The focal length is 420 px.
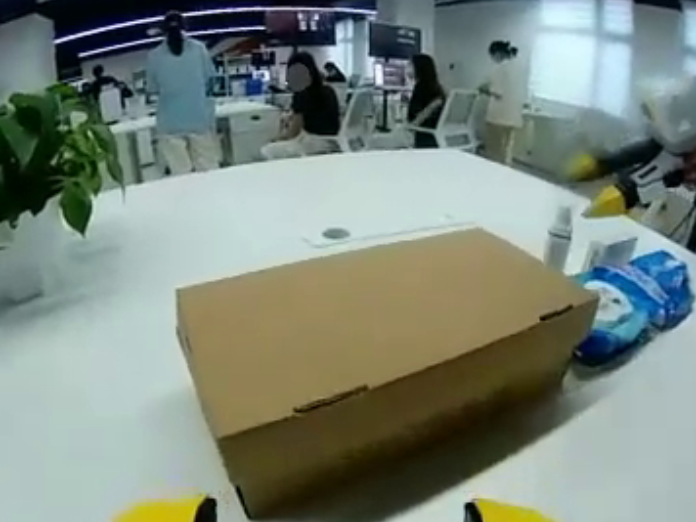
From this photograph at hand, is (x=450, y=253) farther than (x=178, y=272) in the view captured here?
No

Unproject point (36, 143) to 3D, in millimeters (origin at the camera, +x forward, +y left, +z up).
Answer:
(362, 355, 149)

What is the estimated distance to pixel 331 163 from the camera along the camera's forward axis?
106.6cm

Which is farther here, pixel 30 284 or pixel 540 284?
pixel 30 284

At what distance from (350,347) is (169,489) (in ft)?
0.531

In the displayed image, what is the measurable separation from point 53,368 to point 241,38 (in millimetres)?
6542

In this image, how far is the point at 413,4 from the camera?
527.4cm

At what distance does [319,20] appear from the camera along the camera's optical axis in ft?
9.749

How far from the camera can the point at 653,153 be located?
0.337 metres

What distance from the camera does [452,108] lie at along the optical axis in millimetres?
2972

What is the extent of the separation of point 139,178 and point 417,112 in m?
2.203

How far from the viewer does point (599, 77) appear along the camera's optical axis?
3.770m

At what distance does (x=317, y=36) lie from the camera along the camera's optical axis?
301.4 cm

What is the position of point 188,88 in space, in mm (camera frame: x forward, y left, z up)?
(2455, 1050, 1183)

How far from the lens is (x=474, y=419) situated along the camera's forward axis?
0.913ft

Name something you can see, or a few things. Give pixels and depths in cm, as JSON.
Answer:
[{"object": "brown cardboard shoe box", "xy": [372, 350], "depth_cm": 23.1}, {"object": "potted plant", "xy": [12, 184], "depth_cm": 36.2}]

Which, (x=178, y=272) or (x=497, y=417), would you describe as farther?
(x=178, y=272)

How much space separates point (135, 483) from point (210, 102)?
2797mm
